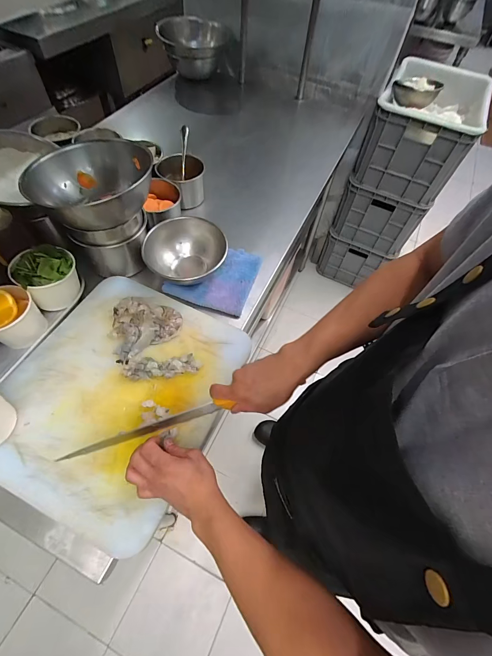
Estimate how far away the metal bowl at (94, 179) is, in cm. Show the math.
Edge pixels: (18, 184), (150, 184)
Real span ≈ 24.2 cm
Span in the image = 150 - 18 = 132 px
Focal length ≈ 310 px
Distance from the camera = focal length * real span / span in the image = 310 * 24.2 / 132 = 56.8 cm
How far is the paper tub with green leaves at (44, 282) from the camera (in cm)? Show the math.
Edge pixels: (8, 277), (80, 277)
Real span ≈ 13.6 cm
Span in the image = 80 - 8 = 72 px
Distance from the camera = focal length * real span / span in the image = 310 * 13.6 / 72 = 58.6 cm
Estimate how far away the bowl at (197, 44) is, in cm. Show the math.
Edge pixels: (155, 33), (230, 33)
Real span ≈ 27.2 cm
Span in the image = 230 - 155 = 75 px
Distance from the camera = focal length * real span / span in the image = 310 * 27.2 / 75 = 112.4 cm
